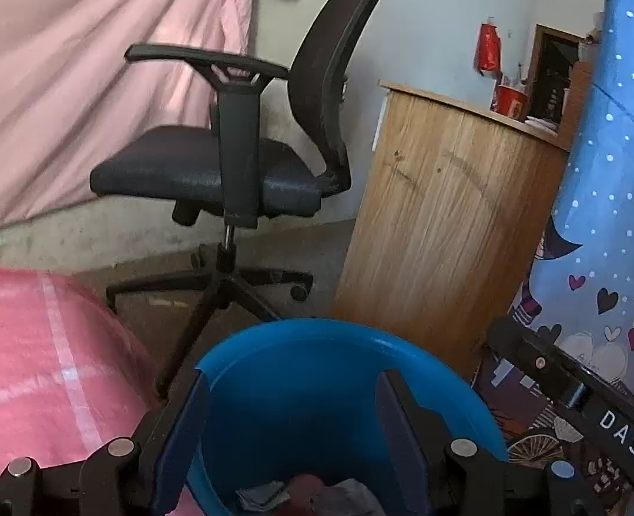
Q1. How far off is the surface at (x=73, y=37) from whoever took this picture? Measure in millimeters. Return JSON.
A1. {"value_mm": 656}

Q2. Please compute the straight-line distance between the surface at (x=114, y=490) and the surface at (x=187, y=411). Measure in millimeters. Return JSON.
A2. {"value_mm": 34}

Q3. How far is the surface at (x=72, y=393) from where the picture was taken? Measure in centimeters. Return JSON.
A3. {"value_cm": 15.3}

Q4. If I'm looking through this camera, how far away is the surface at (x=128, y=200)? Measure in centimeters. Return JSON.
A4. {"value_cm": 104.8}

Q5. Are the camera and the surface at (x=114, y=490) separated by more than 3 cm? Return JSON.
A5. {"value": true}

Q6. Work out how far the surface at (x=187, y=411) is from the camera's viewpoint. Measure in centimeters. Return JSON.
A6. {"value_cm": 8.5}

